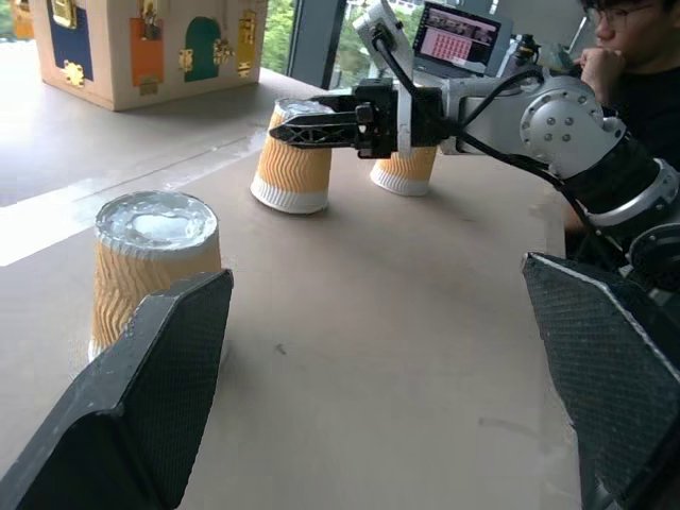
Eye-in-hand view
Which is the far one, point (566, 296) or the person? Write 'absent' for anything that's not in the picture.
The person

